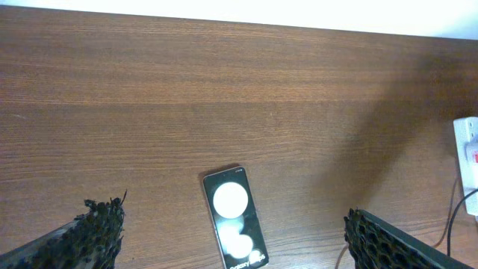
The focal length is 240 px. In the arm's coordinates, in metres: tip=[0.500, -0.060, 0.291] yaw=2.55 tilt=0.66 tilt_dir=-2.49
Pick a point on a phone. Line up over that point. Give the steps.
Phone: at (226, 184)
Going straight down, the gripper lands at: (192, 185)
Gap right in the image ≈ 0.054 m
Gap up in the image ≈ 0.002 m
Image right, in the arm's axes = (cos(yaw), sin(yaw)) = (cos(2.55), sin(2.55)) = (-0.830, 0.558)
Image up, in the arm's axes = (-sin(yaw), cos(yaw)) = (-0.558, -0.830)
Move = gap right × image right + gap up × image up = 0.054 × (-0.830, 0.558) + 0.002 × (-0.558, -0.830) = (-0.046, 0.028) m
New position = tip + move = (0.500, -0.060) + (-0.046, 0.028) = (0.454, -0.032) m
Distance to move = √((-0.046)² + 0.028²) = 0.054 m
Lined up to begin with (within 0.02 m)? 0.054 ≥ 0.02, so no
